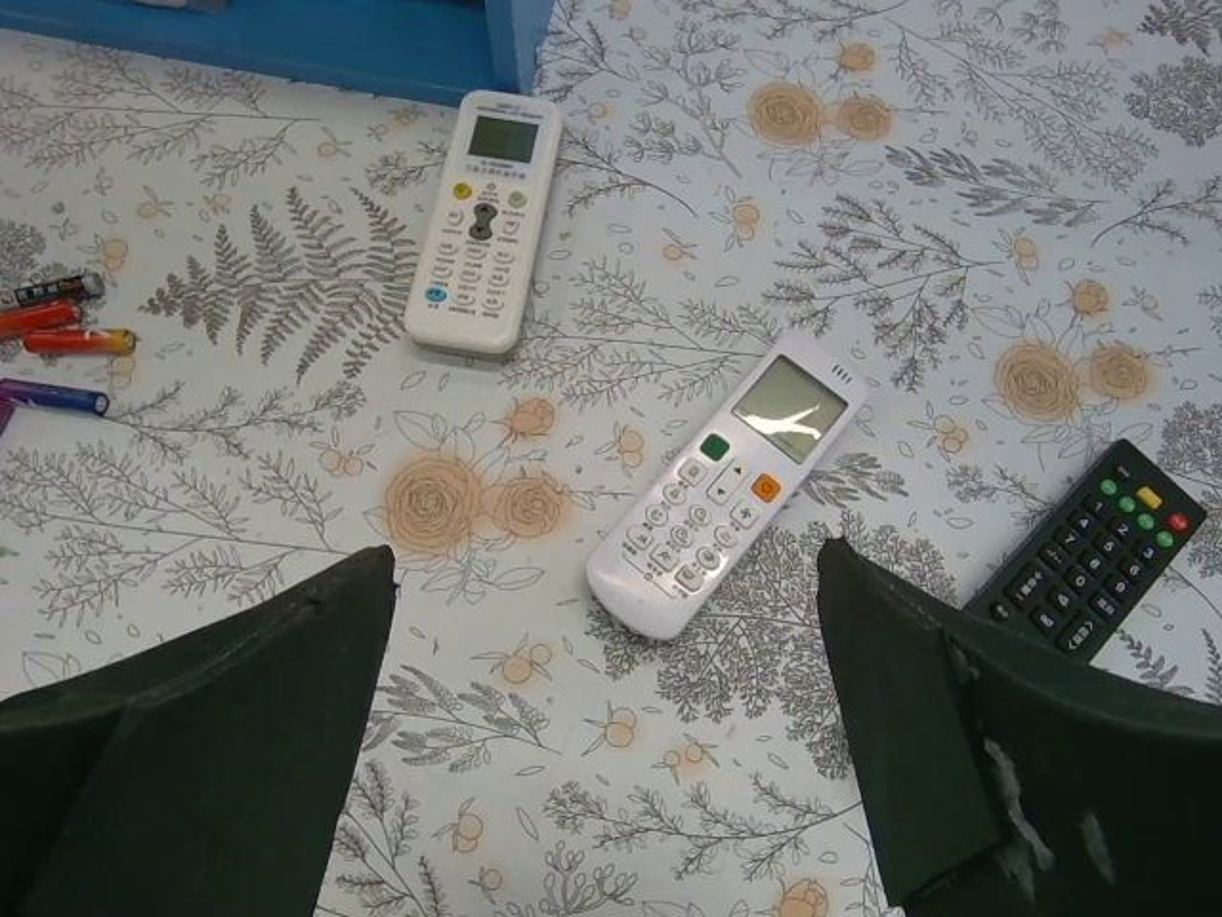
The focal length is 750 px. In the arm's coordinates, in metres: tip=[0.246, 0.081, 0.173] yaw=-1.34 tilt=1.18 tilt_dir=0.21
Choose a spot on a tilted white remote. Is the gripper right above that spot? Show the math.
Tilted white remote: at (722, 493)
Where the gripper would land: (595, 637)
Offset right in the image: about 0.051 m
Offset up in the image: about 0.054 m
Image right, in the arm's axes = (cos(yaw), sin(yaw)) = (cos(-1.34), sin(-1.34)) = (0.229, -0.973)
Image up, in the arm's axes = (-sin(yaw), cos(yaw)) = (0.973, 0.229)
Move = offset right * image right + offset up * image up = 0.051 * (0.229, -0.973) + 0.054 * (0.973, 0.229) = (0.064, -0.037) m
Target = tip + move = (0.246, 0.081) + (0.064, -0.037) = (0.310, 0.044) m
Distance to move = sqrt(0.064^2 + (-0.037)^2) = 0.074 m
Lined up (within 0.02 m)? 0.074 >= 0.02, so no
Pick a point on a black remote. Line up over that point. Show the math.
Black remote: at (1093, 554)
Where the gripper would land: (595, 637)
Offset right in the image: about 0.204 m
Offset up in the image: about 0.031 m
Image right, in the arm's axes = (cos(yaw), sin(yaw)) = (cos(-1.34), sin(-1.34)) = (0.229, -0.973)
Image up, in the arm's axes = (-sin(yaw), cos(yaw)) = (0.973, 0.229)
Move = offset right * image right + offset up * image up = 0.204 * (0.229, -0.973) + 0.031 * (0.973, 0.229) = (0.077, -0.191) m
Target = tip + move = (0.246, 0.081) + (0.077, -0.191) = (0.323, -0.110) m
Distance to move = sqrt(0.077^2 + (-0.191)^2) = 0.206 m
Lined up before moving (within 0.02 m)? 0.206 >= 0.02, so no
